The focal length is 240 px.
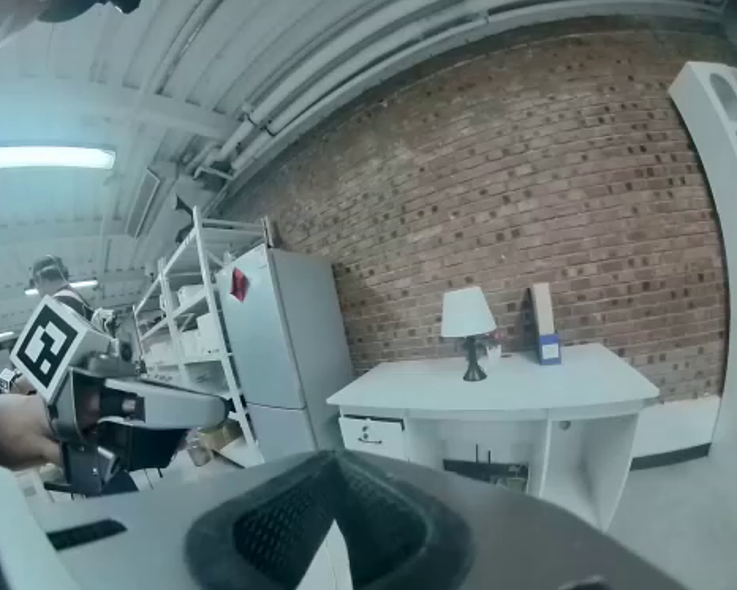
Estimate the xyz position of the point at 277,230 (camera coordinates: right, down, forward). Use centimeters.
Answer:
(-73.5, -55.2, 188.6)

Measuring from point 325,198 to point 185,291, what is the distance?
1.281 meters

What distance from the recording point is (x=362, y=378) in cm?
121.2

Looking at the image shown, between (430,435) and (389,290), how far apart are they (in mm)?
848

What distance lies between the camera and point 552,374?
2.496ft

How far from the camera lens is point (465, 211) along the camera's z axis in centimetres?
122.9

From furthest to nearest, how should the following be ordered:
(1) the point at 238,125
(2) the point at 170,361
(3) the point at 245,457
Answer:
(2) the point at 170,361
(1) the point at 238,125
(3) the point at 245,457

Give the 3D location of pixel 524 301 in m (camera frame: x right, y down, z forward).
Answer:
(0.773, 0.011, 1.111)

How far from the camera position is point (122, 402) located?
0.115m

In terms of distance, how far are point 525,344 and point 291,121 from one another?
1994mm

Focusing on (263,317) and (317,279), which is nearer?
(263,317)

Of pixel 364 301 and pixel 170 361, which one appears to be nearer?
pixel 364 301

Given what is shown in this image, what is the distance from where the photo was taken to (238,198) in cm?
214.3

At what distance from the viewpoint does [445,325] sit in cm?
91.8

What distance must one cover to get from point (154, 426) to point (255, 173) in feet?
7.913

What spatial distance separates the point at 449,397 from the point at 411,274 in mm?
762

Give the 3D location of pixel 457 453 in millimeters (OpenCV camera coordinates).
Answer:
(554, 901, 1193)

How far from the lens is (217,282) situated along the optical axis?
129.2cm

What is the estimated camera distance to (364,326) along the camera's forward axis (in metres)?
1.549

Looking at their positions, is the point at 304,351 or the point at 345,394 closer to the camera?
the point at 345,394

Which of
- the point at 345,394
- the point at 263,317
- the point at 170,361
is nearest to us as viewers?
the point at 345,394

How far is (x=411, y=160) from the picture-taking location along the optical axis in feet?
4.401

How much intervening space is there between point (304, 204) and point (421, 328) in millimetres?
1221
